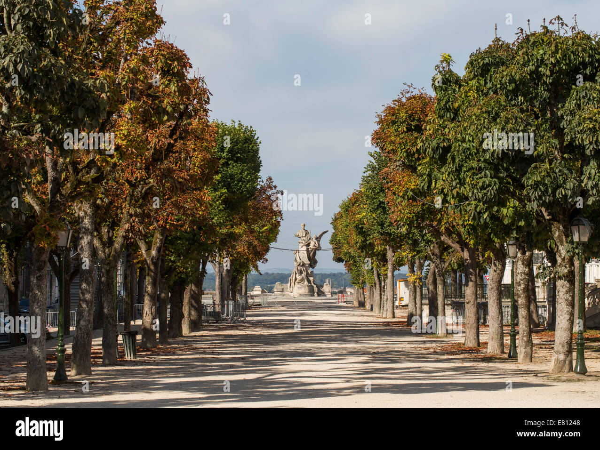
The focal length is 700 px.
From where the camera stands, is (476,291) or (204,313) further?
(204,313)

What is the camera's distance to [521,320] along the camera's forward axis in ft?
66.1

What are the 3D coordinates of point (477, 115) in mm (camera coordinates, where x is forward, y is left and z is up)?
(16403, -4172, 2567)

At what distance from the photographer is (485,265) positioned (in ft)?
118

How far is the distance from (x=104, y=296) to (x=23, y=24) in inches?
346

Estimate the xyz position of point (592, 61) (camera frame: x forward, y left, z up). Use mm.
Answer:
(16255, -6790, 3788)

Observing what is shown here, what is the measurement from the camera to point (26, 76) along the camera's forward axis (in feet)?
38.9

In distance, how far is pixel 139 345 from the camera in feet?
88.8

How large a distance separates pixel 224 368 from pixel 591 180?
10.6 m

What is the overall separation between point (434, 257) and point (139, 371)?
17653 mm

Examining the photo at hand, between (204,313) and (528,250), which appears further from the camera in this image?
(204,313)

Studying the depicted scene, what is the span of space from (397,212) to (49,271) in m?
39.2

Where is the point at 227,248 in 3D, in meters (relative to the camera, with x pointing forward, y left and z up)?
(36.68, 3.81, -1.22)

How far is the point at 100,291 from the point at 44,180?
11.7ft

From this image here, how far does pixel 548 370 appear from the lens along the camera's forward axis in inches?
721

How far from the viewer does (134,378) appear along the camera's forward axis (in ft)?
55.5

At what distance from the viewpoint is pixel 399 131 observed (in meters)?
24.2

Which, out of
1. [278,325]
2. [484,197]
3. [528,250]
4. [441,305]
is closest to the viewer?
[484,197]

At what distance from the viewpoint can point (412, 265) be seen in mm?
46335

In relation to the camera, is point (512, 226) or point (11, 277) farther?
point (11, 277)

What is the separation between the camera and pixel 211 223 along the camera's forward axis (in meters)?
29.7

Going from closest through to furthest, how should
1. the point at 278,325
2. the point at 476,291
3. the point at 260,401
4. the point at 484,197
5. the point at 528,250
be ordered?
the point at 260,401 < the point at 484,197 < the point at 528,250 < the point at 476,291 < the point at 278,325
